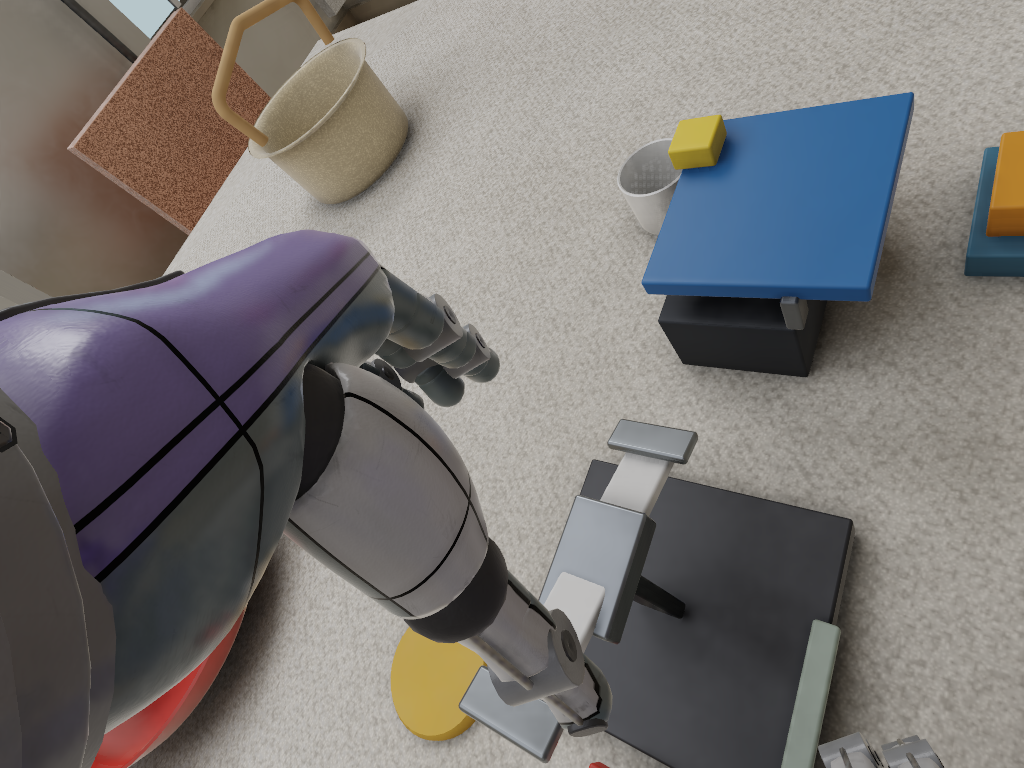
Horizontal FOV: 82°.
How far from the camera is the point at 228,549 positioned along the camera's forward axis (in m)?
0.065

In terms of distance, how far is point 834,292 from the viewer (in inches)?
12.47

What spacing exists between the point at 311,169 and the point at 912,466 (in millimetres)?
777

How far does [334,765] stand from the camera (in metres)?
0.448

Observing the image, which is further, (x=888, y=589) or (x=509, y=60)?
(x=509, y=60)

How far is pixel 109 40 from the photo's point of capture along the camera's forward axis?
5.239ft

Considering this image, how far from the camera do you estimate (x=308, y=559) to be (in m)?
0.565

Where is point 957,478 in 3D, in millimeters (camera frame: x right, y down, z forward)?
(252, 54, 332)

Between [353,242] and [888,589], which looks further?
[888,589]

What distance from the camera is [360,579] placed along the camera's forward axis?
3.81 inches

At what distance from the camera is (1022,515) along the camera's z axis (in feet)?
1.017

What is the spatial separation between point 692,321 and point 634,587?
19.3 cm

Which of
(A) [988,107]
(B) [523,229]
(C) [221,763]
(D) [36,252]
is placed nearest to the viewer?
(A) [988,107]

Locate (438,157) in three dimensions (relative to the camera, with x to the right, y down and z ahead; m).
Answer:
(-0.100, -0.307, 0.795)

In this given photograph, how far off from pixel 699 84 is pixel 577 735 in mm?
623

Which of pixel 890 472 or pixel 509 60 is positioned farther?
pixel 509 60

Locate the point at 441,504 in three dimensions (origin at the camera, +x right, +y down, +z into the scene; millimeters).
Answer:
(-12, 20, 97)

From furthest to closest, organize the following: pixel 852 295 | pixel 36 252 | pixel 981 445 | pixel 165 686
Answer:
1. pixel 36 252
2. pixel 981 445
3. pixel 852 295
4. pixel 165 686

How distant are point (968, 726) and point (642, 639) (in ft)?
0.523

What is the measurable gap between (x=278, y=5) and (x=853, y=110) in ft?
2.430

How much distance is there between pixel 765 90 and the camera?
0.546m

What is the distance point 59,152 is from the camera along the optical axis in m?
1.608

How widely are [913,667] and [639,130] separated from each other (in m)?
0.518
